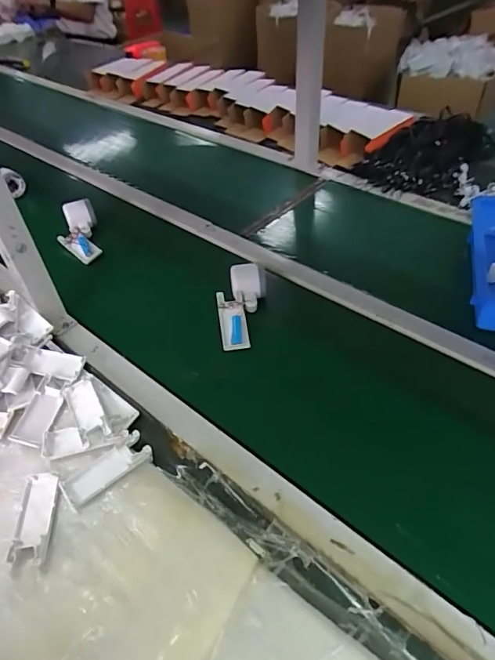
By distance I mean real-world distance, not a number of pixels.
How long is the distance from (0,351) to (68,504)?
0.26m

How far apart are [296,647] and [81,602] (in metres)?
0.21

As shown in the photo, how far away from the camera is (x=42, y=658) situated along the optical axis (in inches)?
16.35

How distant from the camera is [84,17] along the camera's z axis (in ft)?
6.79

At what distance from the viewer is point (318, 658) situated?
0.41 m

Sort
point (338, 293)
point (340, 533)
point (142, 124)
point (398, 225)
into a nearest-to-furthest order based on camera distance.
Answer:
point (340, 533) < point (338, 293) < point (398, 225) < point (142, 124)

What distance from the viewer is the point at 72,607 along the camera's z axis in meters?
0.45

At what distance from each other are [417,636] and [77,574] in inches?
13.10

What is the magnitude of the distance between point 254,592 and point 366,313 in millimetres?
444

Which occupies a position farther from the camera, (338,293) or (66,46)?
(66,46)

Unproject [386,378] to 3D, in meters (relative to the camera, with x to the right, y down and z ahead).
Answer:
(0.211, 0.074, 0.691)

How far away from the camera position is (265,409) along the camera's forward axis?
0.73m

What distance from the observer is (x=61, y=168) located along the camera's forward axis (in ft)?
3.81

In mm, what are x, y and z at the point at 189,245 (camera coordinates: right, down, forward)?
(-117, -171, 926)

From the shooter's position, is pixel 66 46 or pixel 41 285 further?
pixel 66 46

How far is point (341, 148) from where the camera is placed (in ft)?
3.71

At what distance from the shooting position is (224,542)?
0.47m

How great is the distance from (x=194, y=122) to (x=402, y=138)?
0.56m

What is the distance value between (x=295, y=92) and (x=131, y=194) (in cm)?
60.9

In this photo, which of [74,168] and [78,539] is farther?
[74,168]

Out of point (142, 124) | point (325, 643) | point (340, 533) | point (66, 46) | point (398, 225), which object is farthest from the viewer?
point (66, 46)

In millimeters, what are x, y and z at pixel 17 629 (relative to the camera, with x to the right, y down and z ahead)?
(-219, 285, 434)

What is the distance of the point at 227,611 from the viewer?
430 millimetres
